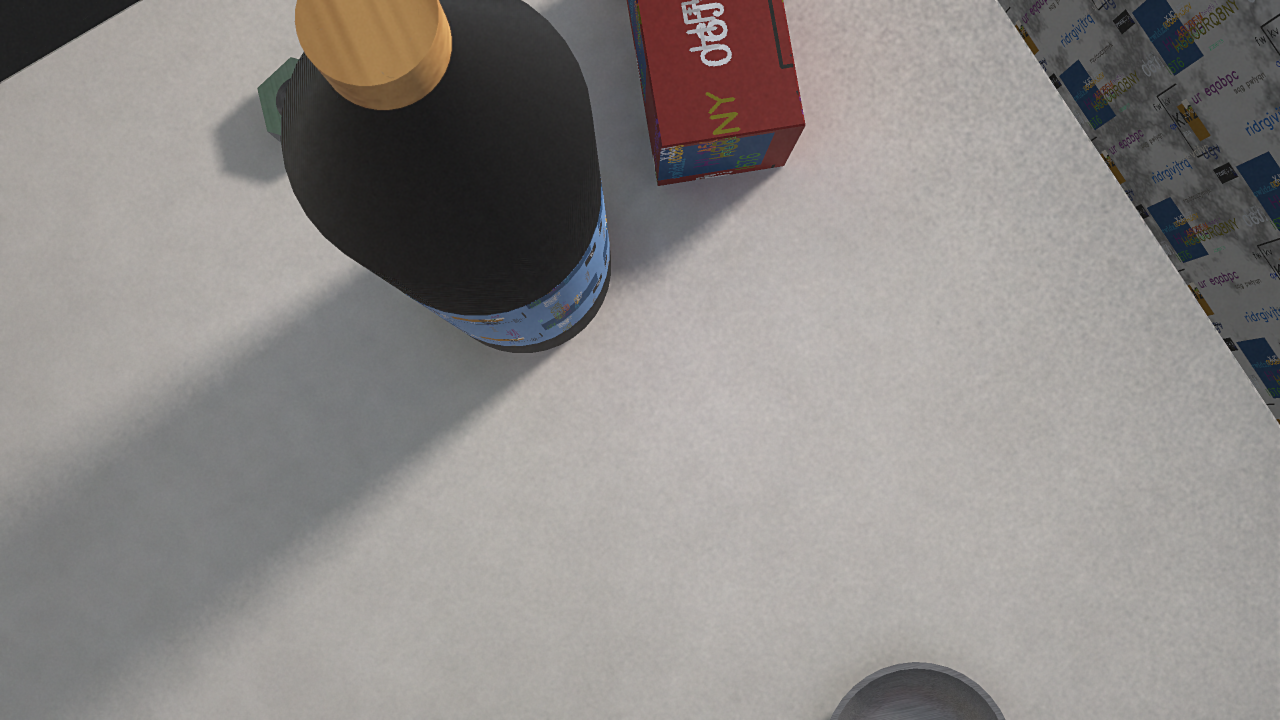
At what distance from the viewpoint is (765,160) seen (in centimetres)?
51.8

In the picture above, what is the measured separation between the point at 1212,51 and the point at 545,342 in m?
0.731

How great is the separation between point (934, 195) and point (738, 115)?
0.419ft

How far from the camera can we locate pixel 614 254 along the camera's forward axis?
0.533 m

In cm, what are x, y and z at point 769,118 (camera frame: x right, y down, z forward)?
(5.7, -10.6, 46.7)

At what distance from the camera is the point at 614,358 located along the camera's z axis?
52.9cm

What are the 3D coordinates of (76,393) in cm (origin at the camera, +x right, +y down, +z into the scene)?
(-27.8, 1.7, 52.6)

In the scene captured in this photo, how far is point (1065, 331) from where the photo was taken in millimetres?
531

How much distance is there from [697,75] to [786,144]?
0.056 m

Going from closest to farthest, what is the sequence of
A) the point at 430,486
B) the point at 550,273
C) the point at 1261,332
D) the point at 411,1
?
1. the point at 411,1
2. the point at 550,273
3. the point at 430,486
4. the point at 1261,332

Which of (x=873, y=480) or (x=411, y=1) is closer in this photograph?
(x=411, y=1)

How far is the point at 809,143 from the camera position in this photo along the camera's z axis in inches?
21.17

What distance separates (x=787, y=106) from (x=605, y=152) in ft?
0.353

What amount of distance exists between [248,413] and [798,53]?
32.9cm

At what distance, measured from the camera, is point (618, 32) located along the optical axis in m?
0.542

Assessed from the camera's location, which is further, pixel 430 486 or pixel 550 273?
pixel 430 486

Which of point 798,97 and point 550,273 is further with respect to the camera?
point 798,97

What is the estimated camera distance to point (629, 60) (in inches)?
21.29

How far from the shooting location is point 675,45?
18.48 inches

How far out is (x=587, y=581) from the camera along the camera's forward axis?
1.706 ft

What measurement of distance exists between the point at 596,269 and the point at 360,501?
183 millimetres

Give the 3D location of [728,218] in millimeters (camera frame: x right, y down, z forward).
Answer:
(44, -71, 534)

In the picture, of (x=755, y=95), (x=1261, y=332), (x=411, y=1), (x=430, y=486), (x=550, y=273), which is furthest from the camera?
(x=1261, y=332)
